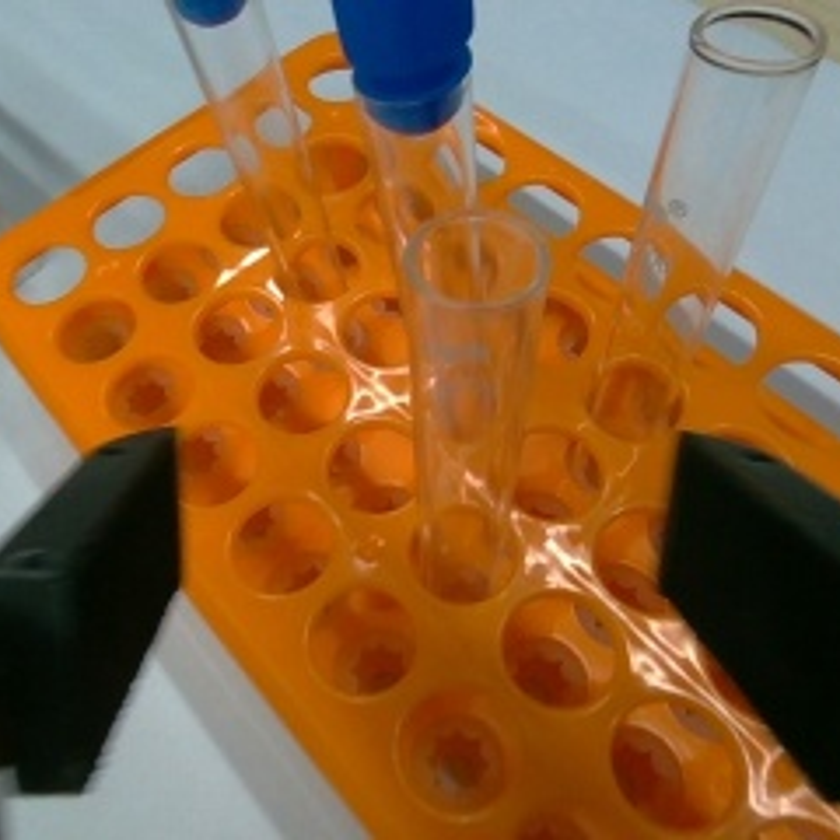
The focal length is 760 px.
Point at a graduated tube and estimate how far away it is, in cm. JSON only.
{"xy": [757, 43], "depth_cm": 8.9}
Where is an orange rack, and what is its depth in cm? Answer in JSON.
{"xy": [530, 712], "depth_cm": 11.8}
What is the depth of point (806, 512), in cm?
7.2
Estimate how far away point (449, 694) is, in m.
0.121
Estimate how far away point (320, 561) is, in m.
0.135
